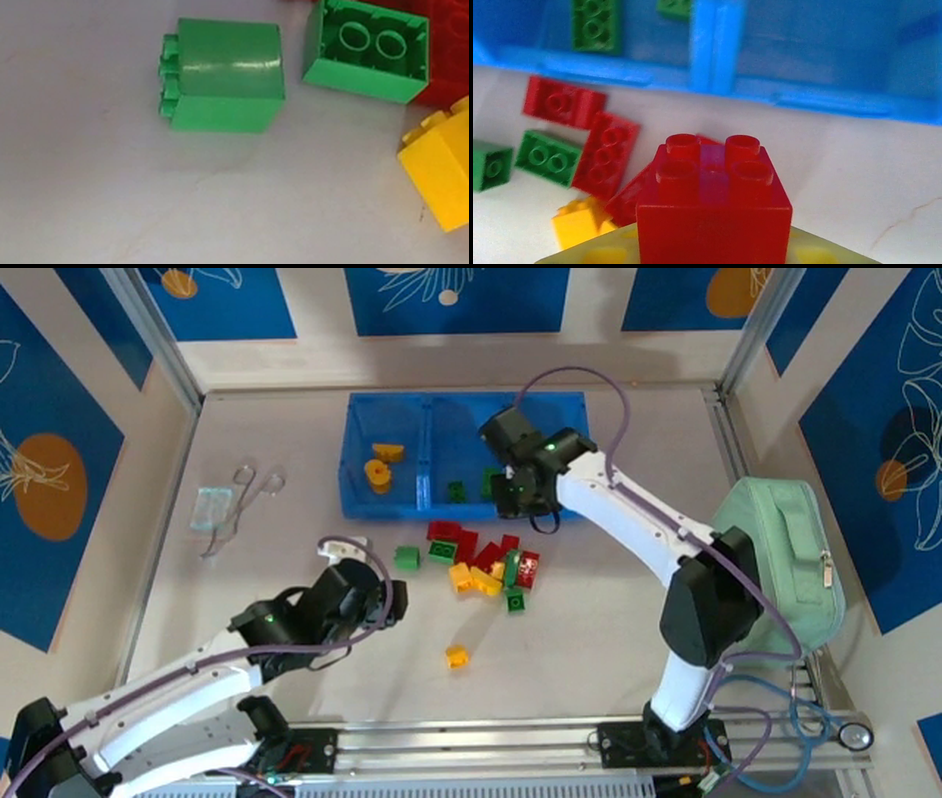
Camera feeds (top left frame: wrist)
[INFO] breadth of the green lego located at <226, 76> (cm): 4.5
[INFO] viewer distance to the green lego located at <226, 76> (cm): 21.7
